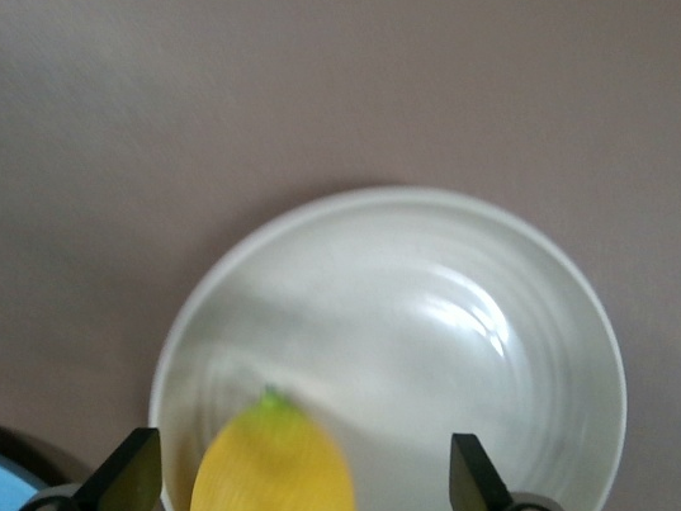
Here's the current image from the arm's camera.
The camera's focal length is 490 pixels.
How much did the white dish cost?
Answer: I can't tell the dish's price from a photo.
Depth to the lemon at (x=274, y=492), please. I need it in inches. Number only.
Answer: 6.6
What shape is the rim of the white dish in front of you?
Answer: The rim of the white dish is round.
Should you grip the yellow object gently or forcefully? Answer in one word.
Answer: Gently
